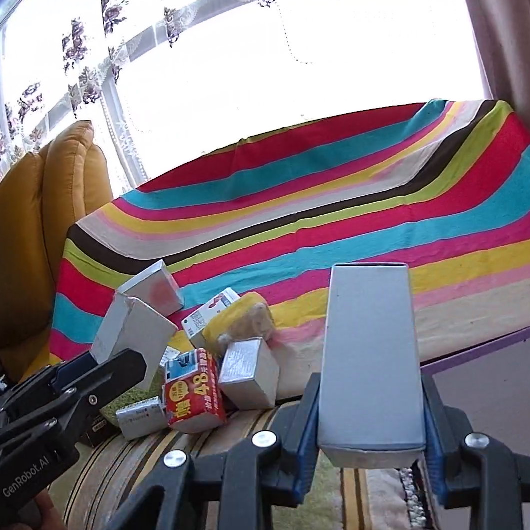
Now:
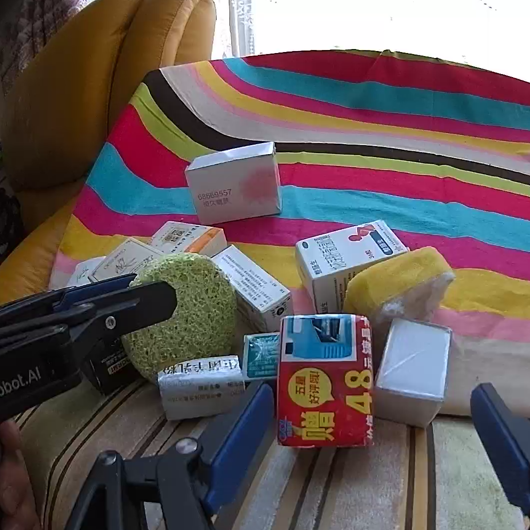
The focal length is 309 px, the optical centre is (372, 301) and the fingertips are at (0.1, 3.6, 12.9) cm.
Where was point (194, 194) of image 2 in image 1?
[126, 312]
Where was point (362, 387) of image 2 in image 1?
[201, 382]
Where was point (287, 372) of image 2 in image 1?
[168, 387]
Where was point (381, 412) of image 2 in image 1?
[228, 398]
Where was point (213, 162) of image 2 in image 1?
[130, 286]
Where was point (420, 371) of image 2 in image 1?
[240, 367]
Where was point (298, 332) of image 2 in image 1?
[171, 366]
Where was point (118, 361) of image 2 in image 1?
[98, 422]
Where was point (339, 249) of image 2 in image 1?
[203, 316]
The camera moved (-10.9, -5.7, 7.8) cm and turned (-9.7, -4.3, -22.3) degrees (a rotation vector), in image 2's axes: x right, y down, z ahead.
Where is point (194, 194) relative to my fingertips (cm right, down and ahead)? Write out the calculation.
In image 1: (126, 312)
Lens distortion: too large to triangulate
Depth ≈ 24.7 cm
Right of the camera ≈ -17.0 cm
Down from the camera ≈ -10.2 cm
From the fingertips = (right, down, depth) - fingertips = (-17.0, -10.2, 24.7) - (0.1, 3.6, 12.9) = (-17.1, -13.8, 11.8) cm
Between the fingers? no
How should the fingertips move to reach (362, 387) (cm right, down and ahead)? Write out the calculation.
In image 1: (201, 382)
Lens distortion: too large to triangulate
Depth ≈ 12.2 cm
Right of the camera = (x - centre x) * depth / focal length = (362 - 372) * 12.2 / 309 = -0.4 cm
Down from the camera = (y - centre y) * depth / focal length = (387 - 301) * 12.2 / 309 = 3.4 cm
From the fingertips = (right, down, depth) - fingertips = (-0.4, 3.4, 12.2) - (0.1, 3.6, 12.9) = (-0.5, -0.2, -0.7) cm
Between the fingers? yes
